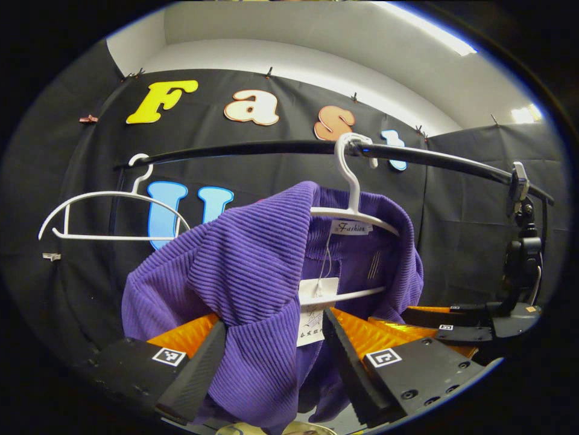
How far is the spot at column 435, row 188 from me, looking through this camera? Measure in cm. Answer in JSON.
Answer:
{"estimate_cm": 82.7}
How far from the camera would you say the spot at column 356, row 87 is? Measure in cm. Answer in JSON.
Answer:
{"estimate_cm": 95.8}
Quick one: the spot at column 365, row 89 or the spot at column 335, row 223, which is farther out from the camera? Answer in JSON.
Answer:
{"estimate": "spot at column 365, row 89"}
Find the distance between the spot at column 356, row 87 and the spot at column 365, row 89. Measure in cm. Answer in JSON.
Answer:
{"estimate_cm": 8.3}
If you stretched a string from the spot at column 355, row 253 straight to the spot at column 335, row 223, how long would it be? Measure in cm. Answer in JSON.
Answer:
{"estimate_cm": 5.1}
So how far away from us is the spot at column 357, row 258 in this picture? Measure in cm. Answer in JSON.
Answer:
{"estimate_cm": 20.2}
